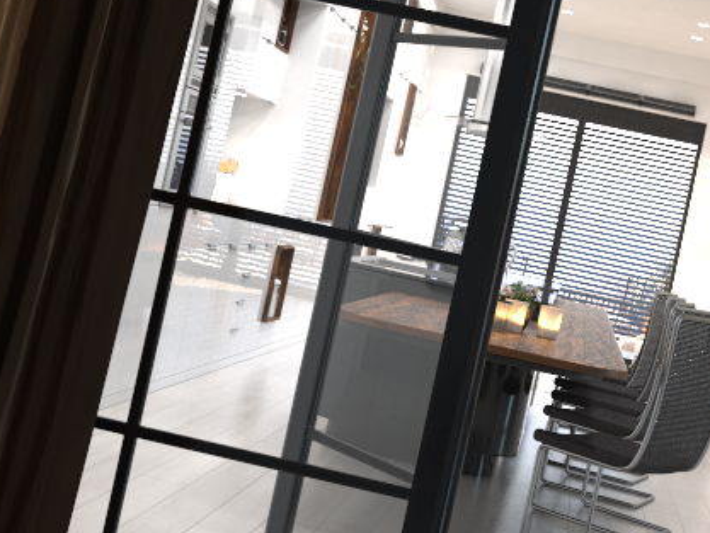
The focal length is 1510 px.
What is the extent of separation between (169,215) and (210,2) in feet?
1.59

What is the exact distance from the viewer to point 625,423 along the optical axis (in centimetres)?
677

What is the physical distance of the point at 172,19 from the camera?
3.01 m

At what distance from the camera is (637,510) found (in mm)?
7239

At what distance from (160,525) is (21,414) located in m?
0.49

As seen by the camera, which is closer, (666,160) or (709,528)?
(709,528)

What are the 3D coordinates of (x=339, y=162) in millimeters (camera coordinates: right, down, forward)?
(-33, -231, 3355)

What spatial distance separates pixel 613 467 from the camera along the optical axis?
18.3 ft

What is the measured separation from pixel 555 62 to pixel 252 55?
1264 cm

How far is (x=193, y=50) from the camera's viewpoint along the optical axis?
3.40 meters

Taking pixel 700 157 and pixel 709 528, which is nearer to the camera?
pixel 709 528

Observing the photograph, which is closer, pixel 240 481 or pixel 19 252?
pixel 19 252

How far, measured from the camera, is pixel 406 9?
3323 millimetres

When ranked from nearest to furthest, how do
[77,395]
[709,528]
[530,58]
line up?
[77,395] → [530,58] → [709,528]

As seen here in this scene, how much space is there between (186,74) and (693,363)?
9.35 feet

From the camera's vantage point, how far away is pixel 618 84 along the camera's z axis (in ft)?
51.2

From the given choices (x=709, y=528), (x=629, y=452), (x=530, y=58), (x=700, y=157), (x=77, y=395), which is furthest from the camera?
(x=700, y=157)

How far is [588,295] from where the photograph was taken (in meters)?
15.9

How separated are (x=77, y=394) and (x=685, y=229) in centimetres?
1318

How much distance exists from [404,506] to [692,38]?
38.1 ft

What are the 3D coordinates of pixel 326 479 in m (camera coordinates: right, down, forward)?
(-0.06, 0.47, 3.36)

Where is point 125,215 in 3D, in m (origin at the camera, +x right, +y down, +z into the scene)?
(-0.45, -0.10, 3.01)

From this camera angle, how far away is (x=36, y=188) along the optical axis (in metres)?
3.12
